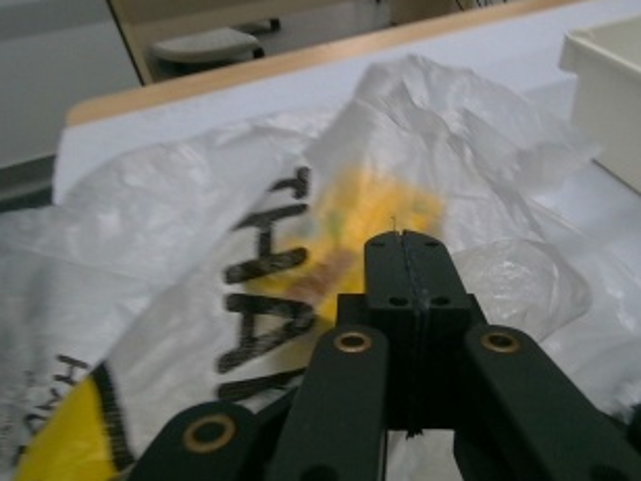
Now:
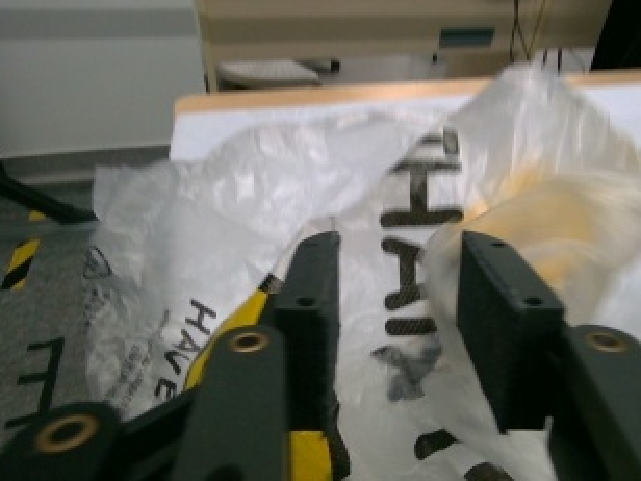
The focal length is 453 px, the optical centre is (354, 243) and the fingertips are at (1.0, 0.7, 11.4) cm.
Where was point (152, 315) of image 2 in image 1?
[13, 378]
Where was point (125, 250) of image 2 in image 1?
out of view
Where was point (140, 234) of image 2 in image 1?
out of view
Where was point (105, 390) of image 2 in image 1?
out of view
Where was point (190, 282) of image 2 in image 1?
[53, 336]
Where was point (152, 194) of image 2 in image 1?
out of view
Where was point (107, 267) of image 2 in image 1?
out of view
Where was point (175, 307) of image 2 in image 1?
[38, 366]
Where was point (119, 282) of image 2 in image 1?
out of view
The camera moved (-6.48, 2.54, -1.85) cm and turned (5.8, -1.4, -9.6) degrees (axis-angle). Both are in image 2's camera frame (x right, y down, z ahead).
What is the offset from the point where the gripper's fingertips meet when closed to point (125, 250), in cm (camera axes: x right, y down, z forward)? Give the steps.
In image 1: out of view, so can't triangulate
Estimated depth ≈ 22.2 cm
Right of the camera = (x − centre x) × depth ÷ focal length = (125 − 354) × 22.2 ÷ 453 = -11.2 cm
Down from the camera = (y − centre y) × depth ÷ focal length = (250 − 243) × 22.2 ÷ 453 = 0.3 cm
Offset = (right, down, depth) − fingertips = (-11.2, 0.3, 22.2) − (1.0, 0.7, 11.4) = (-12.2, -0.4, 10.8) cm
If I closed now, would that point be between the fingertips? no
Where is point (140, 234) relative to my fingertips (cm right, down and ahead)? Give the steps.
In image 1: out of view, so can't triangulate
Estimated depth ≈ 22.7 cm
Right of the camera = (x − centre x) × depth ÷ focal length = (140 − 354) × 22.7 ÷ 453 = -10.7 cm
Down from the camera = (y − centre y) × depth ÷ focal length = (234 − 243) × 22.7 ÷ 453 = -0.5 cm
Offset = (right, down, depth) − fingertips = (-10.7, -0.5, 22.7) − (1.0, 0.7, 11.4) = (-11.7, -1.2, 11.3) cm
If I closed now, would that point be between the fingertips? no
